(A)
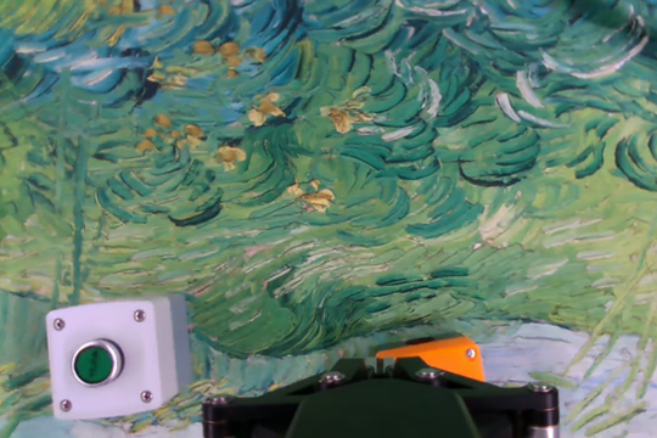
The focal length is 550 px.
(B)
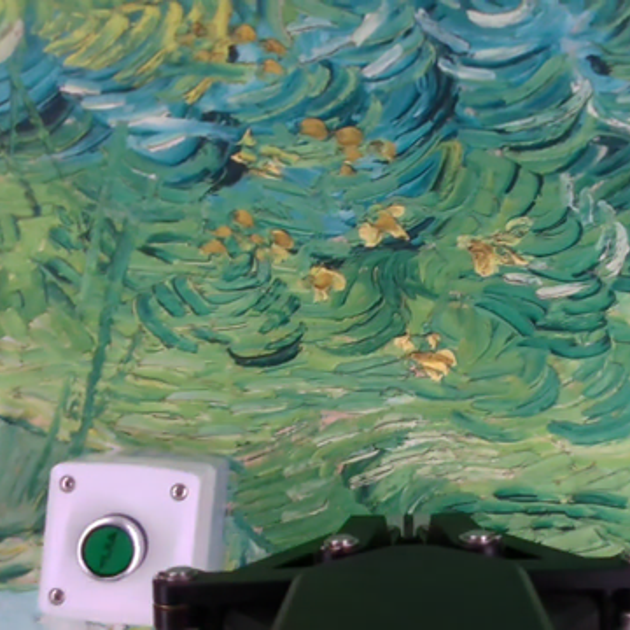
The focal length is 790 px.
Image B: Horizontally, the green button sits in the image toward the left.
